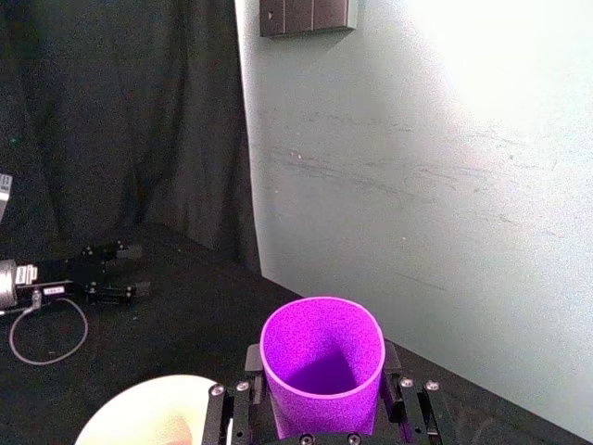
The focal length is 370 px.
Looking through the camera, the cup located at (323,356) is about 170 millimetres away.
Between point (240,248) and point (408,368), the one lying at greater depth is point (240,248).
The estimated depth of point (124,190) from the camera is 933 millimetres.
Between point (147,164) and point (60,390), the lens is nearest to point (60,390).
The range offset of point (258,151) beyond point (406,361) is 565 millimetres.
